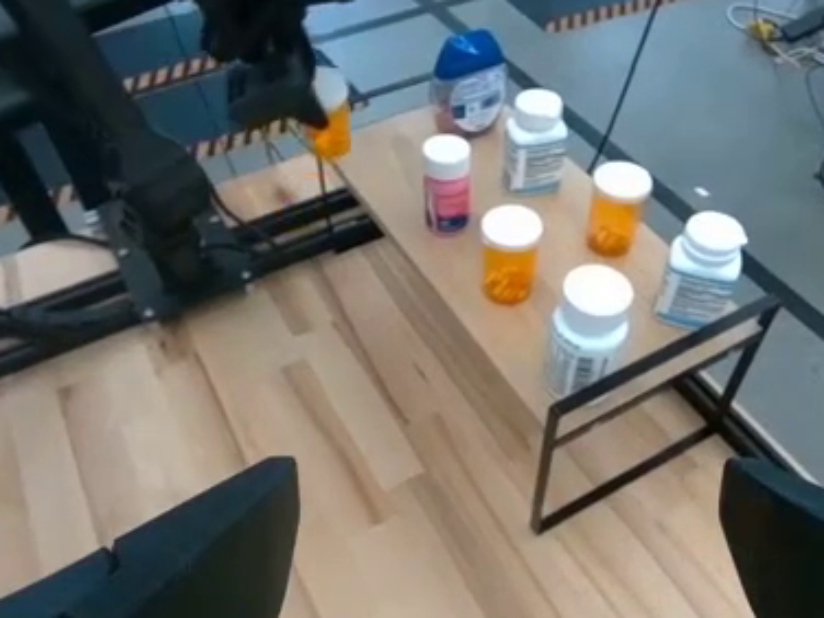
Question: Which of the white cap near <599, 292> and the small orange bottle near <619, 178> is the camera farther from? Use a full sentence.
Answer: Depth comparison of the white cap near <599, 292> and the small orange bottle near <619, 178>: the farther is the small orange bottle.

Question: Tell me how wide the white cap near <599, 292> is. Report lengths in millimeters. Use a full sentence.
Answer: A grasp on the white cap near <599, 292> requires a jaw opening of about 42 mm.

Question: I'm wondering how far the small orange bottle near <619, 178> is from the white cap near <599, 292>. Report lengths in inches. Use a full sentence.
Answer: The small orange bottle near <619, 178> lies at a distance from the white cap near <599, 292> of about 6.3 in.

